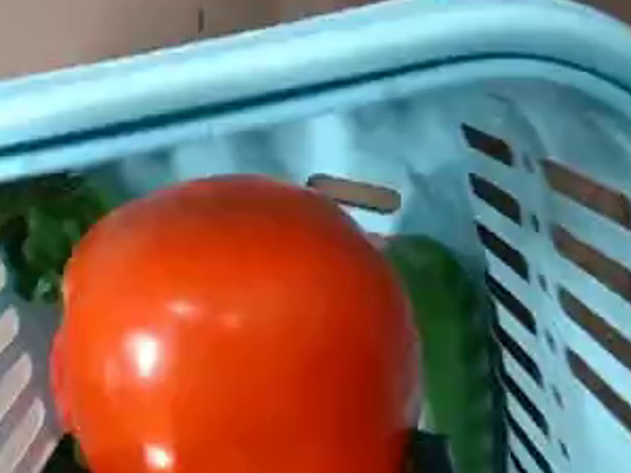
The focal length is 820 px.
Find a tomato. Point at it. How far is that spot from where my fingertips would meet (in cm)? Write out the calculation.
Where the fingertips would meet: pixel (257, 463), depth ≈ 15.6 cm
Tomato: pixel (237, 351), depth ≈ 13.4 cm
Forward = object depth − fingertip depth = 13.4 − 15.6 = -2.2 cm
Right of the fingertips ≈ -0.2 cm
Down from the fingertips ≈ -2.6 cm
Straight-line distance = √(forward² + right² + down²) = √((-2.2)² + (-0.2)² + (-2.6)²) = 3.4 cm
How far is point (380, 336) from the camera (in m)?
0.144
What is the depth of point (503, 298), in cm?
25.5
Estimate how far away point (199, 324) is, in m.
0.134
